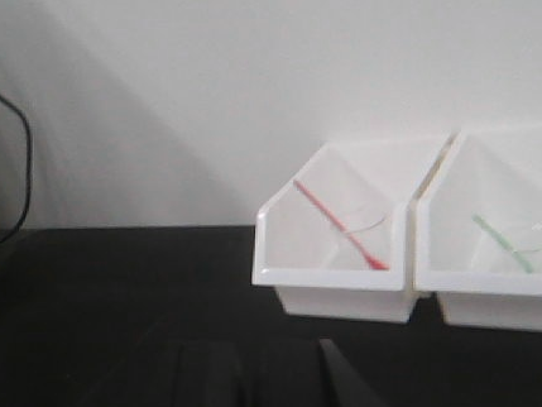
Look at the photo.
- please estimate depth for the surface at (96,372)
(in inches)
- The camera is 25.3 inches from the surface at (96,372).
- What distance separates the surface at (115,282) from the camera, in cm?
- Its depth is about 82.8 centimeters.
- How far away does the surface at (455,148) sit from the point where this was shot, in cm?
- 66.2 centimeters from the camera.
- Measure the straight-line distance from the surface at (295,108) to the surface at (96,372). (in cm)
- 38.7 centimeters or so.
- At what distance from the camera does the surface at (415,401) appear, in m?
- 0.493 meters from the camera.
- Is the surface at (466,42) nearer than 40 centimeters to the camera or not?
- No
